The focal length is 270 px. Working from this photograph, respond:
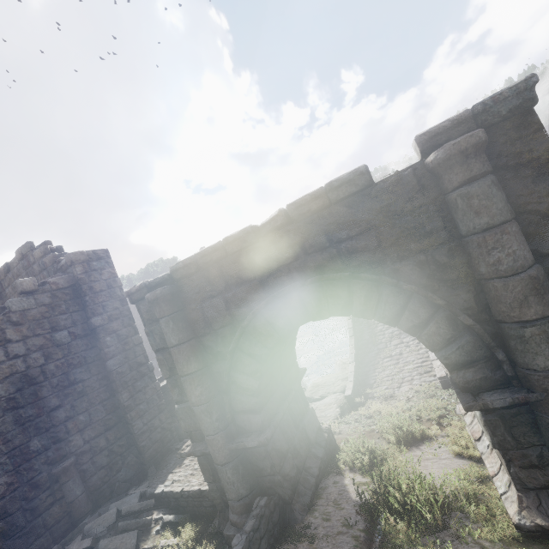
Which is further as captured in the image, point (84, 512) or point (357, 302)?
point (84, 512)

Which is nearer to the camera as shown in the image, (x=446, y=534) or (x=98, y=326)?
(x=446, y=534)

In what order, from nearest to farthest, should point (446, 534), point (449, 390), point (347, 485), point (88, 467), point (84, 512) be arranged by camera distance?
1. point (446, 534)
2. point (347, 485)
3. point (84, 512)
4. point (88, 467)
5. point (449, 390)

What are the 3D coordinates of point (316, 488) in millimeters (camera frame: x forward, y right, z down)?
(5980, 906, 4663)

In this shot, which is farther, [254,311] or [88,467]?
[88,467]

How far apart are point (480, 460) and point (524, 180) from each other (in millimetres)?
5601

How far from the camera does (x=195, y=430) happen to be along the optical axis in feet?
19.7

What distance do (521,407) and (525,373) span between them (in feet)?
2.03

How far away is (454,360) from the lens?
4059 mm

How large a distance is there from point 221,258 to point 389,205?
3.04m

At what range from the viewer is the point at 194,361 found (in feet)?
18.2

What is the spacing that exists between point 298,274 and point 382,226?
155 cm

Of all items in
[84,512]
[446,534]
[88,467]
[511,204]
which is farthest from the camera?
[88,467]

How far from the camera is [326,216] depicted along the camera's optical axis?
446 centimetres

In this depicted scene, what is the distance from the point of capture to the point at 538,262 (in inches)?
140

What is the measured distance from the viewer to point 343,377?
15.0 metres

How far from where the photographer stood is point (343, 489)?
586cm

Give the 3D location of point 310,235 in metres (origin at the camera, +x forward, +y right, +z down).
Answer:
(4.59, 0.61, -0.65)

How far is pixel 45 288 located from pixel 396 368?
1430 centimetres

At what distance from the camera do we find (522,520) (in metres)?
3.82

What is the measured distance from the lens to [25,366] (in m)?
7.24

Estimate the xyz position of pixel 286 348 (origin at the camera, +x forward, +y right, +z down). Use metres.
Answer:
(6.85, 0.29, 1.85)

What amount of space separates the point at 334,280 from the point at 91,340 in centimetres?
825
